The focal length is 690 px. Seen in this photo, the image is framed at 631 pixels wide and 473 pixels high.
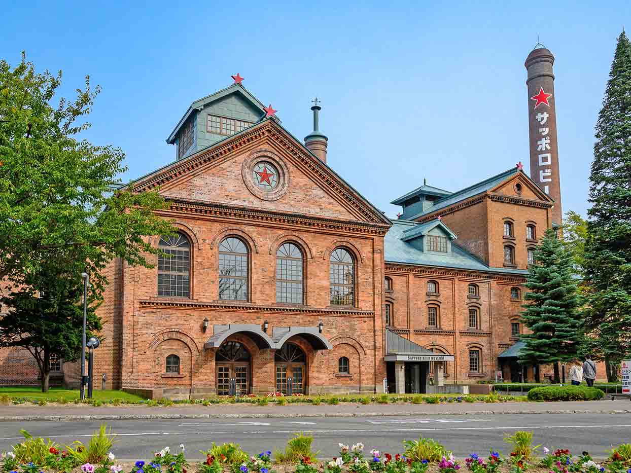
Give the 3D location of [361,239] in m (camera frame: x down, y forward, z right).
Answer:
(0.14, 39.05, 2.59)

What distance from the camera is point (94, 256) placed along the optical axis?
2630cm

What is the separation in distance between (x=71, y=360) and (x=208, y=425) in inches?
688

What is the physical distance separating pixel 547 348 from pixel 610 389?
31.3 feet

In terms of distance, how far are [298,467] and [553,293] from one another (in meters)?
37.8

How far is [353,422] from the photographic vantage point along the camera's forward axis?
1695 centimetres

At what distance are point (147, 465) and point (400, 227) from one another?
4423 cm

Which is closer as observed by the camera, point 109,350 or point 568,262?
point 109,350

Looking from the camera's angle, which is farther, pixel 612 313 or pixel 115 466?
pixel 612 313

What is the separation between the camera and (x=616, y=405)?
2376 centimetres

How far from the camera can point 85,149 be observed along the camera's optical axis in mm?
27061

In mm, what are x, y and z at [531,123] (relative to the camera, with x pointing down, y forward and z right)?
(-11981, 73387, 23016)

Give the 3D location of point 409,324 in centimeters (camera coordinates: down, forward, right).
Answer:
(569, 4466, 607)

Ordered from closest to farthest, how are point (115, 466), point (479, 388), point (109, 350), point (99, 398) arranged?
point (115, 466), point (99, 398), point (109, 350), point (479, 388)

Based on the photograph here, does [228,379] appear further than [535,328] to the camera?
No

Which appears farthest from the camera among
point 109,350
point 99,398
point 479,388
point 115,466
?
point 479,388

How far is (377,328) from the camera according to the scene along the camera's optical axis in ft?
126

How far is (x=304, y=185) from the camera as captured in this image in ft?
123

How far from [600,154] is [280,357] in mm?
21742

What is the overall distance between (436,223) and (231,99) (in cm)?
1702

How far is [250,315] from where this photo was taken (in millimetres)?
34955

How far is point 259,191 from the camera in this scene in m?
36.1

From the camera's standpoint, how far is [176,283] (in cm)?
3375
